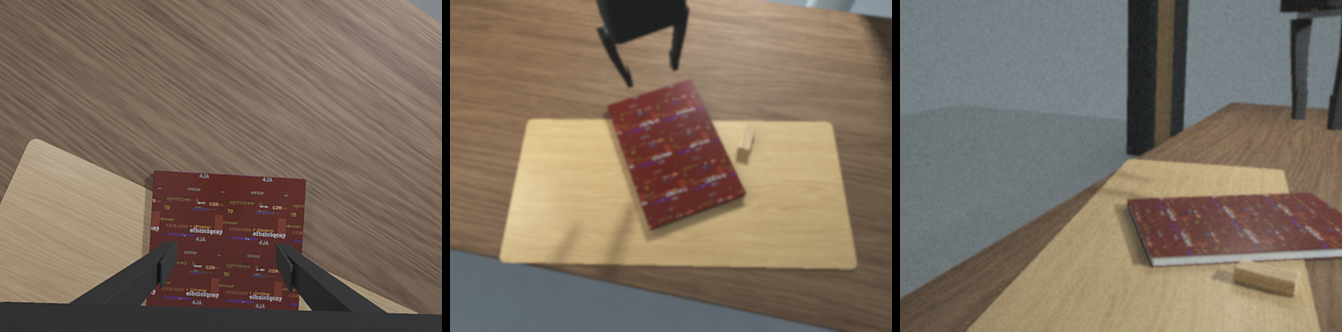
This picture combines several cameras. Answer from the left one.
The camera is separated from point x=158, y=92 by 25.0 cm.
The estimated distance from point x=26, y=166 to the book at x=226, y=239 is 21.4 cm.
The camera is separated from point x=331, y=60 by 25.1 cm.
